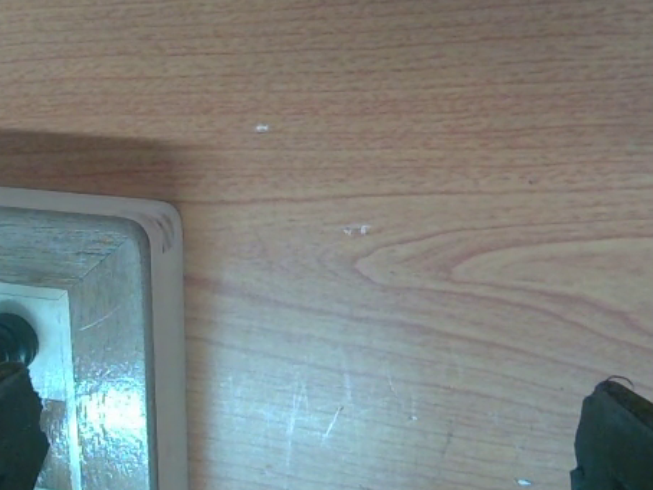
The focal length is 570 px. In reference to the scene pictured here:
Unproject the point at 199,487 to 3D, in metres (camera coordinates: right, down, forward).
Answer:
(-0.042, 0.080, 0.190)

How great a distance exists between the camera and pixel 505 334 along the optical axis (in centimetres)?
15.9

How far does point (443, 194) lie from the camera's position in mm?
151

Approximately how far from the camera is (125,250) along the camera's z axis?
14.3 cm

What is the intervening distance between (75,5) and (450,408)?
0.158 meters

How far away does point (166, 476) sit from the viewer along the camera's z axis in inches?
6.64

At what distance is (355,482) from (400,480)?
0.54 inches

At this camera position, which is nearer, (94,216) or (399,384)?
(94,216)

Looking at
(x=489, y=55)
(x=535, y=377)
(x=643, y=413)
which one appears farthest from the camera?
(x=535, y=377)

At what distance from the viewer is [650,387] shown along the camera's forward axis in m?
0.158

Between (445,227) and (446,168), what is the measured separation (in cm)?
1.6

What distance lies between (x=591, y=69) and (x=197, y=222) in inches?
4.41

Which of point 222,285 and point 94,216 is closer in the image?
point 94,216

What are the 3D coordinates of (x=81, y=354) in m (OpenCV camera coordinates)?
(-0.066, 0.030, 0.152)

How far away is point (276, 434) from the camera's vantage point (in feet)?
0.589

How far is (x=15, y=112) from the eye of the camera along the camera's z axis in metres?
0.163

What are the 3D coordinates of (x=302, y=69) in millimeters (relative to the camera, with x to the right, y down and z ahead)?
(-6, -47, 147)

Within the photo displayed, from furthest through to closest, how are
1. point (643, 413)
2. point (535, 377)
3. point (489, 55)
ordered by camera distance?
point (535, 377) → point (489, 55) → point (643, 413)

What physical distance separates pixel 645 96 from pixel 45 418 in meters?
0.181

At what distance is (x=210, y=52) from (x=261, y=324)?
3.13 inches

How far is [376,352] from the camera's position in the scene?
0.547 ft

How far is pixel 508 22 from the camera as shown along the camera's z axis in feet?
0.447
